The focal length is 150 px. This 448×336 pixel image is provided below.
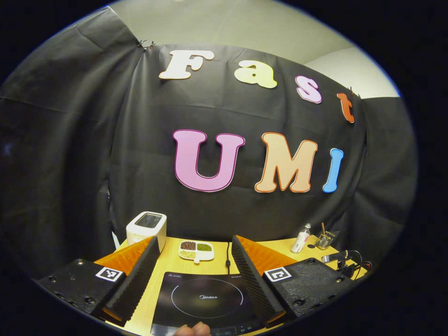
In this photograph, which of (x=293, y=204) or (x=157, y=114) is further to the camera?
(x=293, y=204)

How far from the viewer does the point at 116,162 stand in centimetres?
57.7

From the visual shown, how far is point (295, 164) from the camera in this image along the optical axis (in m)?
0.68

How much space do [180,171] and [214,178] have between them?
0.16 metres

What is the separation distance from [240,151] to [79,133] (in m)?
0.69

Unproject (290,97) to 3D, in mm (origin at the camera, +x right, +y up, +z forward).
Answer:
(376, 421, 656)

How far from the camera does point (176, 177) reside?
0.65 m

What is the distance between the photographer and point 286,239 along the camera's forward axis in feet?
2.39

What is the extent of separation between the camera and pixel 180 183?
65.3 centimetres

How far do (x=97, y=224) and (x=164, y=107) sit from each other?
0.73 m

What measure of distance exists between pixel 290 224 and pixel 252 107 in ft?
2.33

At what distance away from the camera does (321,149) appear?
0.69 meters

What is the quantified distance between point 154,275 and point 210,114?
30.12 inches

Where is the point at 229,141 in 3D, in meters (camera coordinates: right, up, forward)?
(0.026, 0.132, 0.642)

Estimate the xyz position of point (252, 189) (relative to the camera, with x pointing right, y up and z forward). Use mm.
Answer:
(135, -112, 675)

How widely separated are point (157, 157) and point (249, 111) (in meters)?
0.49

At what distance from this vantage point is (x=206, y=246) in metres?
0.58

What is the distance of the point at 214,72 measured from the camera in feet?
2.02

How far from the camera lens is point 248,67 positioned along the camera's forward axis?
2.063 feet

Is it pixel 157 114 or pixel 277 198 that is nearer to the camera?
pixel 157 114
